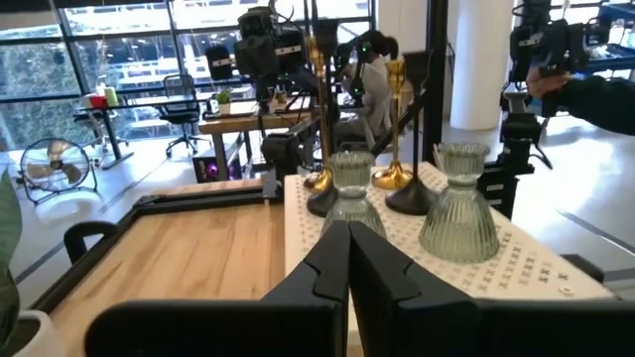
Tell me the depth offset from the surface at [41, 300] to the surface at [89, 53]. Answer in m.
3.9 metres.
How far is the surface at [40, 133] away from the surface at [257, 120] (m)?
4.5 metres.
how far the surface at [109, 213] from the surface at [105, 46]
Answer in m.
2.8 metres.
If I'm looking through this camera, how far away is the surface at [40, 133] (m)?
4.6 metres.
Between the surface at [257, 120] and the surface at [105, 46], which is further from where the shot was taken?
The surface at [105, 46].
Could you estimate how far the surface at [36, 59] is from the camera (m)?
4.4 metres.
Let me check the distance from the surface at [41, 300] to the surface at [36, 59]. Answer in m.
5.5 metres.
